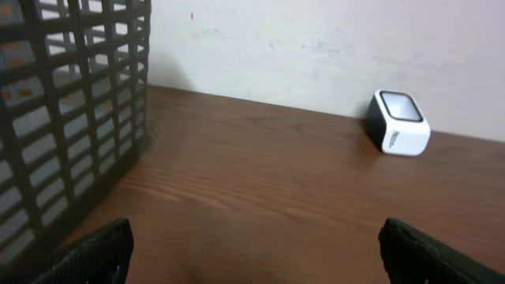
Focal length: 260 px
- the grey lattice basket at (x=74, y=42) forward offset from the fingertips along the approach axis: 14 cm
- L/R offset from the jaws to the grey lattice basket: left: 14 cm
- up/down move to align with the grey lattice basket (tool frame): up: 5 cm
